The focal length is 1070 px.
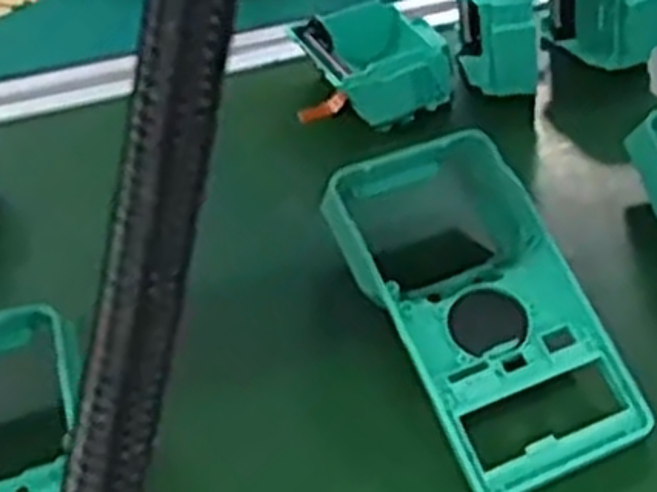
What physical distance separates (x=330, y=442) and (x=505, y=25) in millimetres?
259

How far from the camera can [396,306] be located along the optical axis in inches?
18.19

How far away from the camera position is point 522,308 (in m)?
0.47

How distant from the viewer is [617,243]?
0.53 metres

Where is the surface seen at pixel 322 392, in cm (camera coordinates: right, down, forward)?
(-0.1, 6.2, 46.4)

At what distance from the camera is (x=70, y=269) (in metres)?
0.56

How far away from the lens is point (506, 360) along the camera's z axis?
0.45 metres

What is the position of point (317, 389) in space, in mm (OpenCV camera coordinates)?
(-3, 61, 466)

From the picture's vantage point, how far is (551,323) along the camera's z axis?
0.47m

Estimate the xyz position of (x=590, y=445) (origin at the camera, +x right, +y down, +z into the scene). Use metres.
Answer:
(0.106, 0.082, 0.425)

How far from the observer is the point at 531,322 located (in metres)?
0.47

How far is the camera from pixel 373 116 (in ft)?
1.98

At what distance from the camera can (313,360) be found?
480 mm

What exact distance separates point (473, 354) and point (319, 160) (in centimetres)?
19.4
